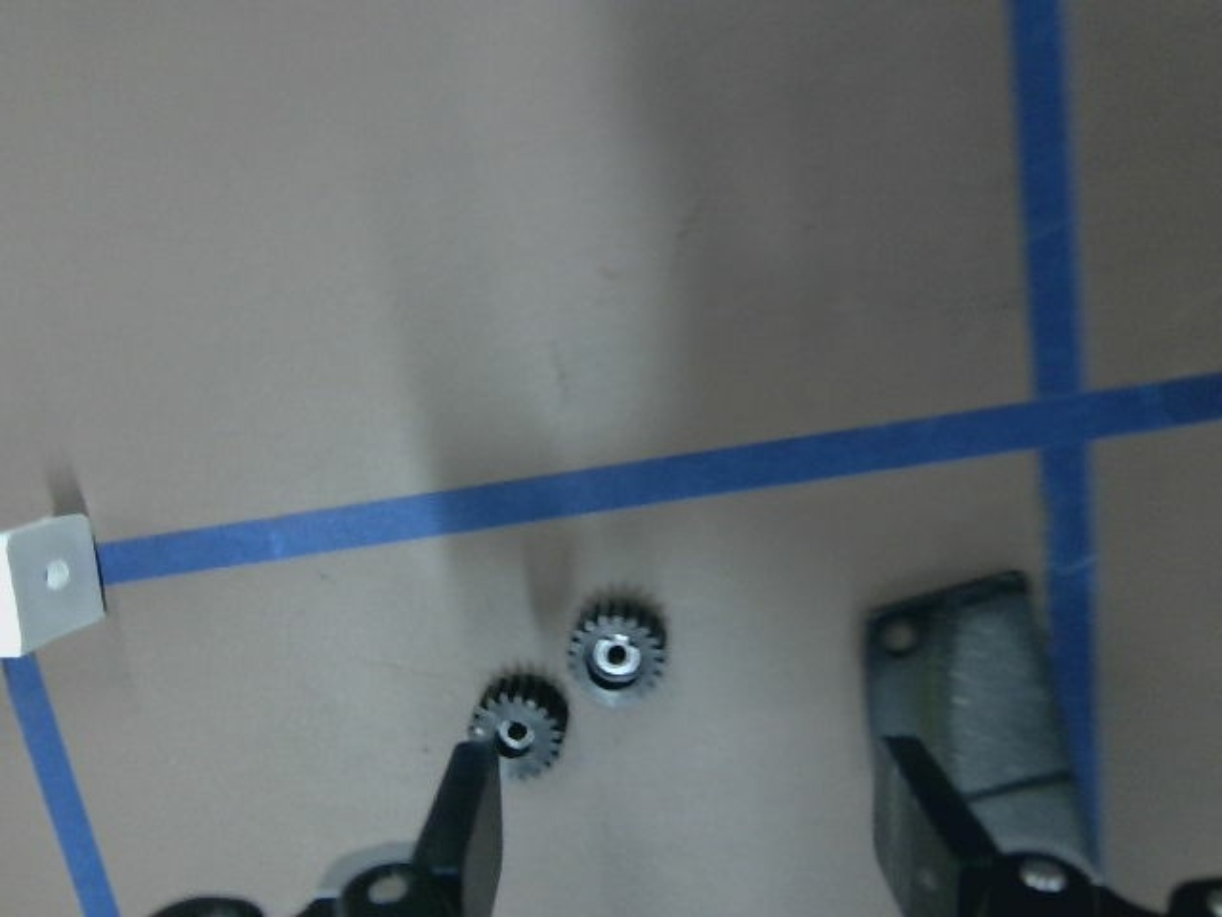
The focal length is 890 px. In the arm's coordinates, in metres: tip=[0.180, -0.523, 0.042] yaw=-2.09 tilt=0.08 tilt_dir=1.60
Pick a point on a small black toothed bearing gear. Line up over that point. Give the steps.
Small black toothed bearing gear: at (617, 644)
Going straight down, the gripper lands at: (684, 685)
Offset right in the image ≈ -0.015 m
Offset up in the image ≈ 0.011 m
Image right, in the arm's axes = (cos(yaw), sin(yaw)) = (cos(-2.09), sin(-2.09)) = (-0.496, -0.868)
Image up, in the arm's axes = (-sin(yaw), cos(yaw)) = (0.868, -0.496)
Move = offset right × image right + offset up × image up = -0.015 × (-0.496, -0.868) + 0.011 × (0.868, -0.496) = (0.017, 0.008) m
New position = tip + move = (0.180, -0.523) + (0.017, 0.008) = (0.197, -0.515) m
Distance to move = √(0.017² + 0.008²) = 0.019 m
Already lined up (within 0.02 m)? 0.019 < 0.02, so yes
